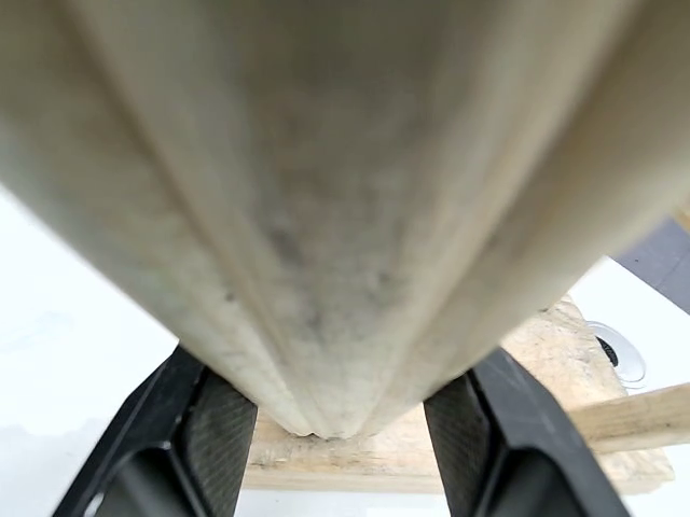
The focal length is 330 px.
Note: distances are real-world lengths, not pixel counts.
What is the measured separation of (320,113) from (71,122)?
2.5cm

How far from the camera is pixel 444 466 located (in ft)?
0.236

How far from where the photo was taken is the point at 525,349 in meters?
0.172

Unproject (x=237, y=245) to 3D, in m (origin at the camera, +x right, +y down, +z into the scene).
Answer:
(-0.014, -0.004, 0.043)

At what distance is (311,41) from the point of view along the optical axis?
0.092 ft

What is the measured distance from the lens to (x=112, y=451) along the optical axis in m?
0.056

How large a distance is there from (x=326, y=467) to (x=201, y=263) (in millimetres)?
84

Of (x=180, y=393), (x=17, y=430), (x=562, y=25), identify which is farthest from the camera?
(x=17, y=430)

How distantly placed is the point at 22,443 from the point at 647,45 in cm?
20.3

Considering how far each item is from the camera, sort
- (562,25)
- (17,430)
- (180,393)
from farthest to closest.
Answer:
(17,430) → (180,393) → (562,25)

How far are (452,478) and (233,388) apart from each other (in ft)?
0.164

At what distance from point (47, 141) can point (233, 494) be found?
72 millimetres

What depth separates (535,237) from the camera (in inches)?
1.65

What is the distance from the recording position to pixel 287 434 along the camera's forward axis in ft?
0.346

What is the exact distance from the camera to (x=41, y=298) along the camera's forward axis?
0.166 meters

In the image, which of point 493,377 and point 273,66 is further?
point 493,377

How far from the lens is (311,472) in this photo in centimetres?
10.1

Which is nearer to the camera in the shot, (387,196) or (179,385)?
(387,196)

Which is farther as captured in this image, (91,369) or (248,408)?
(91,369)

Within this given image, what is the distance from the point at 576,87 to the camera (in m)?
0.032

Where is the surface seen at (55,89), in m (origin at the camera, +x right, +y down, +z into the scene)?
(-0.027, -0.018, 0.031)

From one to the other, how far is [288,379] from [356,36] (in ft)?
0.183

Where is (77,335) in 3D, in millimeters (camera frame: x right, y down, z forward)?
(-128, 28, 159)
